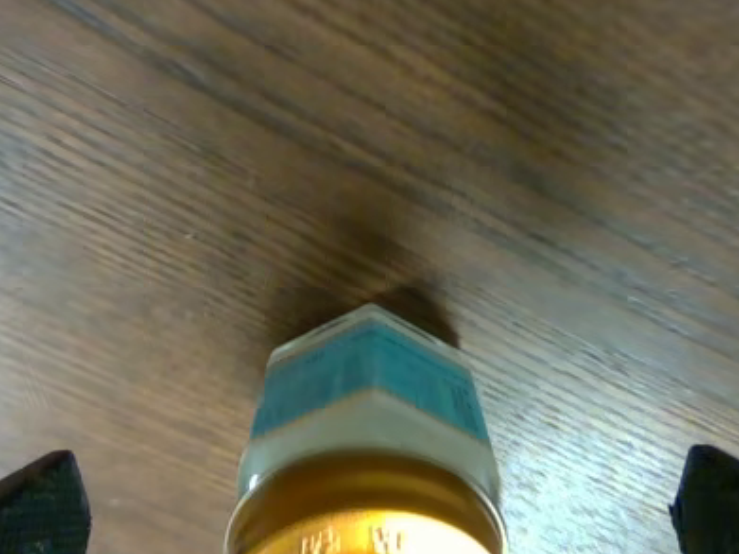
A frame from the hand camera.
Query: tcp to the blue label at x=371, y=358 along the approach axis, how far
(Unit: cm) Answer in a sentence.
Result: To be level with the blue label at x=371, y=358, the gripper must still advance 1.1 cm.
